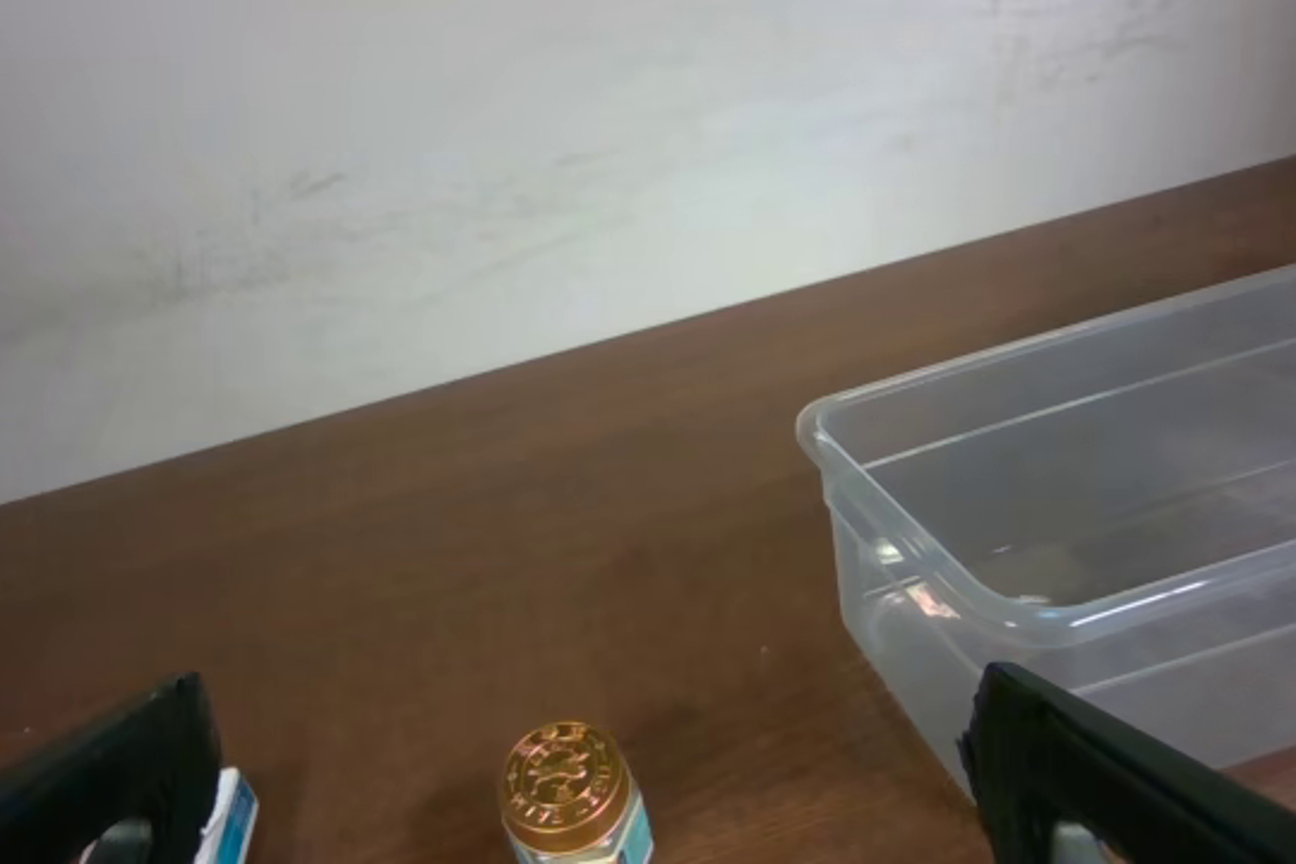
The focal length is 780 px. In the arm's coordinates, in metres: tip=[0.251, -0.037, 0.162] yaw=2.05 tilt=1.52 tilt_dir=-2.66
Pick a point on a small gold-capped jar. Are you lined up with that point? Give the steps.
Small gold-capped jar: pixel (574, 812)
Going straight down, the gripper lands: below the image
Error right in the image: about -0.029 m
Error up in the image: about 0.072 m
Image right, in the arm's axes = (cos(yaw), sin(yaw)) = (cos(2.05), sin(2.05)) = (-0.461, 0.887)
Image up, in the arm's axes = (-sin(yaw), cos(yaw)) = (-0.887, -0.461)
Move = error right * image right + error up * image up = -0.029 * (-0.461, 0.887) + 0.072 * (-0.887, -0.461) = (-0.050, -0.059) m
New position = tip + move = (0.251, -0.037) + (-0.050, -0.059) = (0.201, -0.096) m
Distance to move = sqrt((-0.050)^2 + (-0.059)^2) = 0.077 m
Lined up (within 0.02 m)? 0.077 >= 0.02, so no
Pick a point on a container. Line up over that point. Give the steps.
Container: pixel (1095, 481)
Going straight down, the gripper lands: below the image
Error right in the image: about 0.194 m
Error up in the image: about 0.219 m
Image right, in the arm's axes = (cos(yaw), sin(yaw)) = (cos(2.05), sin(2.05)) = (-0.461, 0.887)
Image up, in the arm's axes = (-sin(yaw), cos(yaw)) = (-0.887, -0.461)
Move = error right * image right + error up * image up = 0.194 * (-0.461, 0.887) + 0.219 * (-0.887, -0.461) = (-0.284, 0.071) m
New position = tip + move = (0.251, -0.037) + (-0.284, 0.071) = (-0.033, 0.034) m
Distance to move = sqrt((-0.284)^2 + 0.071^2) = 0.293 m
Already lined up (within 0.02 m)? 0.293 >= 0.02, so no
